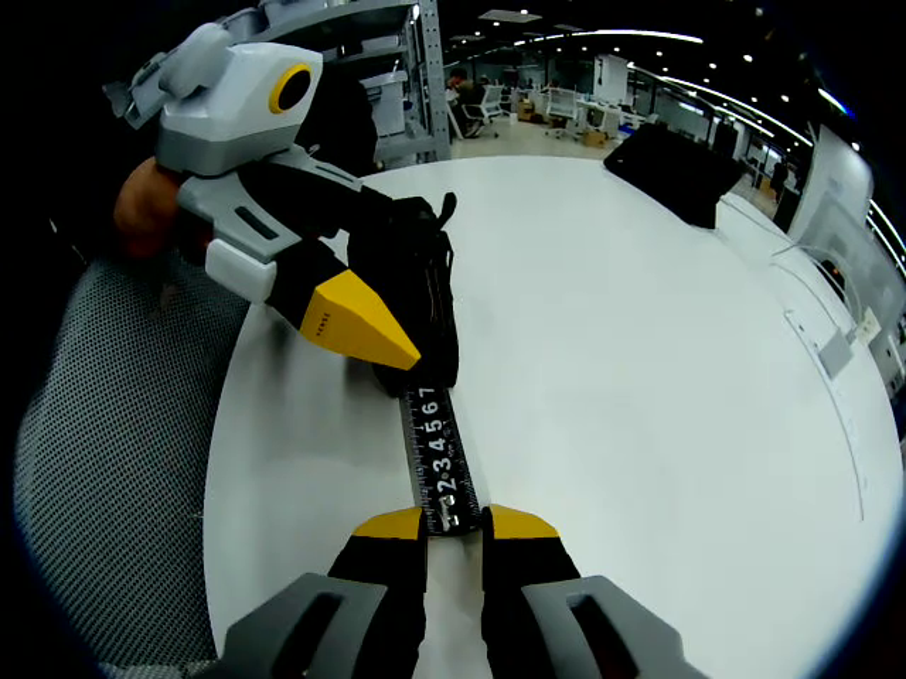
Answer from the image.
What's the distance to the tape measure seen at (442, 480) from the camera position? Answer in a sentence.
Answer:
From where the picture was taken, the tape measure seen at (442, 480) is about 11.2 cm away.
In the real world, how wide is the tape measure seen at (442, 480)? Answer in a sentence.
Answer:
The physical width of the tape measure seen at (442, 480) comes out to 2.2 cm.
